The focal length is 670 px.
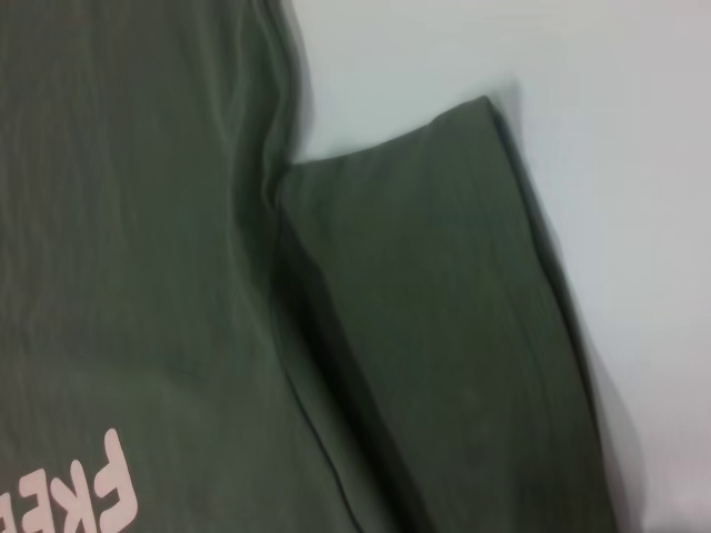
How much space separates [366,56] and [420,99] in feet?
0.111

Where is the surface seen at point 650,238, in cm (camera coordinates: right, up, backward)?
(8.1, 0.9, -19.0)

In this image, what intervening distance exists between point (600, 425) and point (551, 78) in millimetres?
107

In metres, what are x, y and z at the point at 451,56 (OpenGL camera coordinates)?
(0.031, 0.075, -0.237)

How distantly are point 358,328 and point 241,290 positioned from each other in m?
0.054

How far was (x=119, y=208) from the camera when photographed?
35.6 cm

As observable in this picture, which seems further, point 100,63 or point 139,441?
point 100,63

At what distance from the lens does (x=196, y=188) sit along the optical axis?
12.41 inches

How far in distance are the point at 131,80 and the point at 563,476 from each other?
11.47 inches

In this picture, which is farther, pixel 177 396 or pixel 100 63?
pixel 100 63

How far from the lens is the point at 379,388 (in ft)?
0.791

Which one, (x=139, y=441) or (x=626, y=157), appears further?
(x=139, y=441)

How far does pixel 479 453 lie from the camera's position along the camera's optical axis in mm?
216

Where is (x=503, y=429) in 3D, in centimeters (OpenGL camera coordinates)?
(4.5, -5.0, -21.2)

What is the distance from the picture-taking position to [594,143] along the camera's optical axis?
0.202 meters

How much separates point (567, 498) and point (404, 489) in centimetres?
5.6

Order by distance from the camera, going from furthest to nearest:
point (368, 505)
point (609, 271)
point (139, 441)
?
point (139, 441) > point (368, 505) > point (609, 271)

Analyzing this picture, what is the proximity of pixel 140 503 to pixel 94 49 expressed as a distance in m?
0.251

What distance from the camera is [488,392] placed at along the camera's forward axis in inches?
8.53

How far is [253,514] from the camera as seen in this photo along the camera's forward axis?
272mm

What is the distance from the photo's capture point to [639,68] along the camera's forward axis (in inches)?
7.73

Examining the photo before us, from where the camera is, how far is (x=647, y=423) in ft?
0.610

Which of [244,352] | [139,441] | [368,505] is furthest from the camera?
[139,441]
